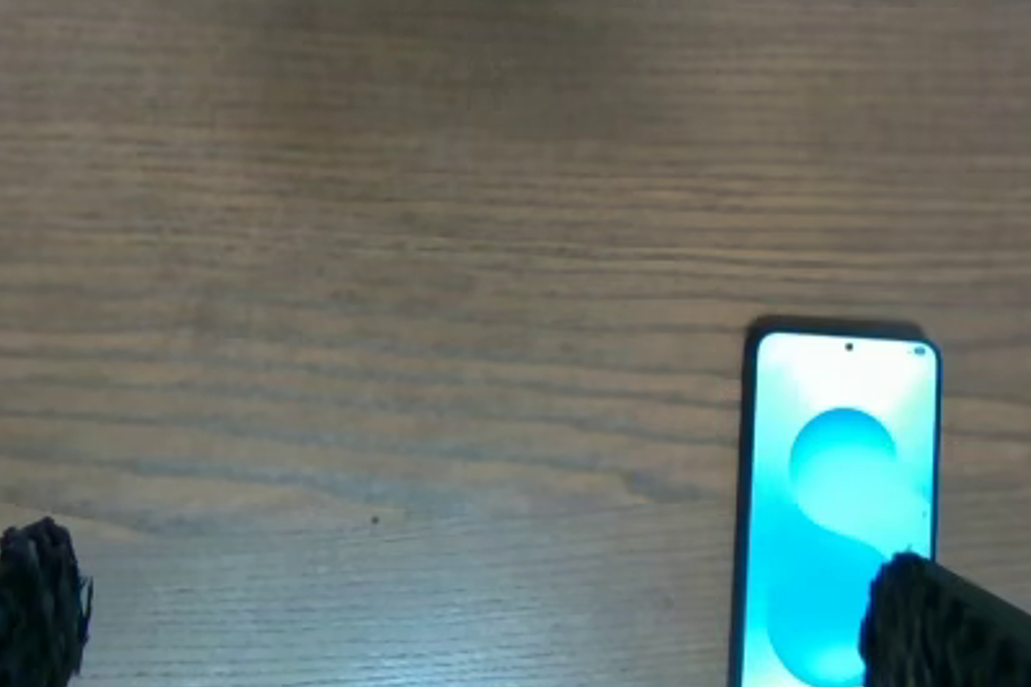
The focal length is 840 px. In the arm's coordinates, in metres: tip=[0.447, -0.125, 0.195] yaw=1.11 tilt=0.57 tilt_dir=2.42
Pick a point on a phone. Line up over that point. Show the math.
Phone: at (838, 445)
Going straight down, the gripper lands at: (378, 456)
Offset right in the image ≈ 0.167 m
Offset up in the image ≈ 0.004 m
Image right, in the arm's axes = (cos(yaw), sin(yaw)) = (cos(1.11), sin(1.11)) = (0.445, 0.896)
Image up, in the arm's axes = (-sin(yaw), cos(yaw)) = (-0.896, 0.445)
Move = offset right * image right + offset up * image up = 0.167 * (0.445, 0.896) + 0.004 * (-0.896, 0.445) = (0.071, 0.151) m
Target = tip + move = (0.447, -0.125) + (0.071, 0.151) = (0.518, 0.026) m
Length of the move = sqrt(0.071^2 + 0.151^2) = 0.167 m
Lined up already (within 0.02 m)? 0.167 >= 0.02, so no
